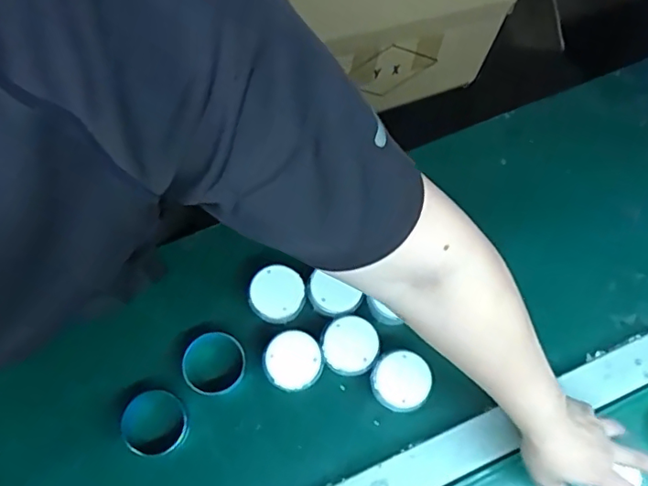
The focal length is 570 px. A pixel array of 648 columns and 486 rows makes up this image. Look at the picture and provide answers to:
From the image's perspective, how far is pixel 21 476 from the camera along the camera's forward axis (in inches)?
24.44

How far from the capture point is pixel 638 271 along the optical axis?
0.73 metres

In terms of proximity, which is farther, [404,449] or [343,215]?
[404,449]

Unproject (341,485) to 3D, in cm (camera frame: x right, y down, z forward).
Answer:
(2.0, 27.0, 63.0)

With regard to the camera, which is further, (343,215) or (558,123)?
(558,123)

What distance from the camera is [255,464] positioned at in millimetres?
644

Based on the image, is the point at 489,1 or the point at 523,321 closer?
the point at 523,321

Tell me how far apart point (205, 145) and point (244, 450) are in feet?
1.64

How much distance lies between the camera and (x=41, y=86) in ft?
0.64

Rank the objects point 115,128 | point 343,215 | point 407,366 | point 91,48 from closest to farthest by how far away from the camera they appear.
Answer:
1. point 91,48
2. point 115,128
3. point 343,215
4. point 407,366

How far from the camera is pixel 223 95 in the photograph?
8.82 inches

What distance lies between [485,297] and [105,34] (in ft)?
0.99

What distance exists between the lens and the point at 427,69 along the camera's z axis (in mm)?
1041

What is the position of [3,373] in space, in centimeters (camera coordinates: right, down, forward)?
(-37.2, 15.2, 65.5)

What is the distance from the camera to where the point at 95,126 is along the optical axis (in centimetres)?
21.3

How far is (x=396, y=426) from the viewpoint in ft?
2.16

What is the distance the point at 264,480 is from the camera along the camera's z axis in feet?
2.09

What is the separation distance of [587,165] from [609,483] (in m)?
0.43

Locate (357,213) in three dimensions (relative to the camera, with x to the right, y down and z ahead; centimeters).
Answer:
(1.7, -1.5, 29.3)

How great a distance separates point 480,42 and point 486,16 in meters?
0.06

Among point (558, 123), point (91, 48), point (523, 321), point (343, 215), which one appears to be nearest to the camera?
point (91, 48)

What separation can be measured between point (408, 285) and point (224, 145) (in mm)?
181

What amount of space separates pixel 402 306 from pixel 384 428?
0.31 meters
